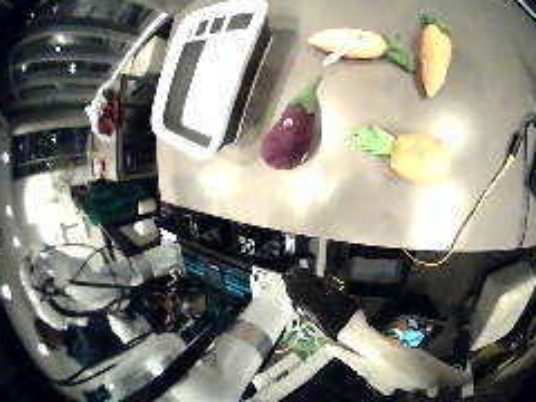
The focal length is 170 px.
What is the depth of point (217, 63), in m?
0.400
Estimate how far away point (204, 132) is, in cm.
45.7
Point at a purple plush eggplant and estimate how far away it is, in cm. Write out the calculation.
Location: (286, 146)
Endpoints: (283, 115), (314, 137)
Size in pixels = √((314 - 283)² + (137 - 115)²) = 38 px
Real size ≈ 7.0 cm
Depth = focal length · real size / size in pixels = 170 · 7.0 / 38 = 31.3 cm
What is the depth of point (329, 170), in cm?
35.1
